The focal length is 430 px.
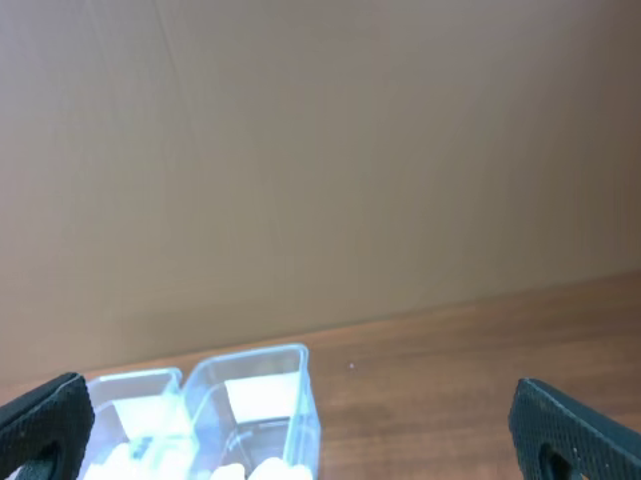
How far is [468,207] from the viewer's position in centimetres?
60.6

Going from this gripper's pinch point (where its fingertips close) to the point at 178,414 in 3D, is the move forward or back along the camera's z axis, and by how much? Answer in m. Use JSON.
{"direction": "forward", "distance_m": 0.352}

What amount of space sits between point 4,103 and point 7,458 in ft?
2.27

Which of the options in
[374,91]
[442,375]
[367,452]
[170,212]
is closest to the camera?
[367,452]

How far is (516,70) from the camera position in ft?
1.77

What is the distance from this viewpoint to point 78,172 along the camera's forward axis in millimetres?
619

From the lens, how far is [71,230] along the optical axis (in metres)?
0.66

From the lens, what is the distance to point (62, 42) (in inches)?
21.69

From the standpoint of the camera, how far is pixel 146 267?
0.67 m

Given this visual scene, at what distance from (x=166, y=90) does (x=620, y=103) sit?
57.8cm

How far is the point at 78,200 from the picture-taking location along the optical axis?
0.64m

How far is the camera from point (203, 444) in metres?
0.48

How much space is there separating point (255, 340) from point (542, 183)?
1.584 feet

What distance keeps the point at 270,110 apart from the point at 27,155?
0.37 meters

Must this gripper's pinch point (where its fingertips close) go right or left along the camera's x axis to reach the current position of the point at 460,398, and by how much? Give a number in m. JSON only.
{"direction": "right", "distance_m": 0.156}

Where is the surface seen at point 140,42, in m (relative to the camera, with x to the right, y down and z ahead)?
(-0.232, -0.257, 0.546)

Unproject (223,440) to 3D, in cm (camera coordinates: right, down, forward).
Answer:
(-11.2, 23.2, 49.5)

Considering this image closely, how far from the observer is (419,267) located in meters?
0.64

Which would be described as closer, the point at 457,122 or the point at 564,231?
the point at 457,122

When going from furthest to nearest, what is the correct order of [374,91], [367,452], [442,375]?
[374,91] → [442,375] → [367,452]

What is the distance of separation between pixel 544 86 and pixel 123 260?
64.1 centimetres

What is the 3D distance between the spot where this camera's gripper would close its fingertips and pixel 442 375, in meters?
0.47

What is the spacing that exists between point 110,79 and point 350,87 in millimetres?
322

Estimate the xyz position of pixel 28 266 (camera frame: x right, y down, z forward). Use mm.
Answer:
(-479, 43, 684)

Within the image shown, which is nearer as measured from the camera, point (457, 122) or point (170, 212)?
point (457, 122)

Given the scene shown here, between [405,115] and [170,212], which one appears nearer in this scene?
[405,115]

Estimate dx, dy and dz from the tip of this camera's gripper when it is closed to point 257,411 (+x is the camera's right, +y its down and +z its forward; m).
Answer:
(-0.070, 0.166, 0.407)
